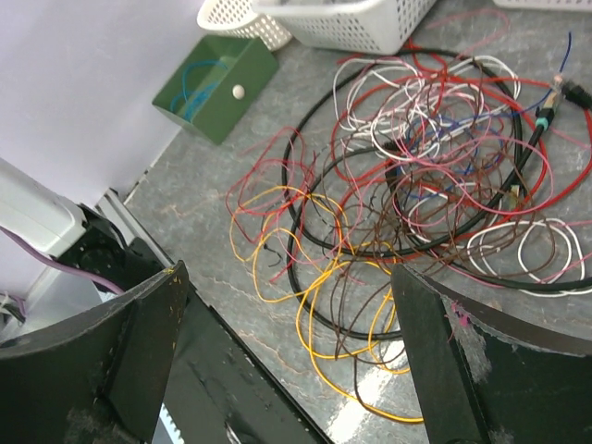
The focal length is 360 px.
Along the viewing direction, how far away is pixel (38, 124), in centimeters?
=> 64.0 centimeters
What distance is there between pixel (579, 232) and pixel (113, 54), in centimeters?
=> 75.5 centimeters
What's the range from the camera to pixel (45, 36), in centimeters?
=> 59.7 centimeters
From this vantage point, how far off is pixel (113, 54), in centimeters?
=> 66.7 centimeters
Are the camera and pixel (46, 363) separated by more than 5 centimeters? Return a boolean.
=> True
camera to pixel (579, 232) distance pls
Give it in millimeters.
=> 295 millimeters
